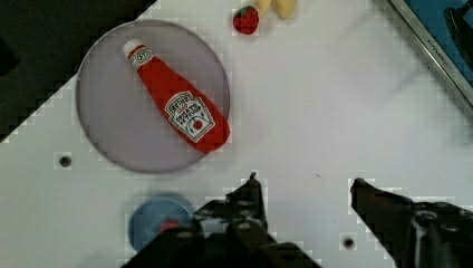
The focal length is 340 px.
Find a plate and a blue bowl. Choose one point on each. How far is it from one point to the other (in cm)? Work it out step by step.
Plate: at (112, 139), depth ≈ 56.1 cm
Blue bowl: at (157, 222), depth ≈ 56.0 cm
Offset in the image plane ≈ 15.5 cm
Depth offset = 56.1 − 56.0 = 0.1 cm
Straight-line distance = √(offset in the image plane² + depth offset²) = √(15.5² + 0.1²) = 15.5 cm
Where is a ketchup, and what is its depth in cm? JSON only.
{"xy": [179, 103], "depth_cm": 51.3}
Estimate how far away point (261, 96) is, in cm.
57.1
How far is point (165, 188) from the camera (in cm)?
57.2
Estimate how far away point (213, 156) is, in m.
0.571
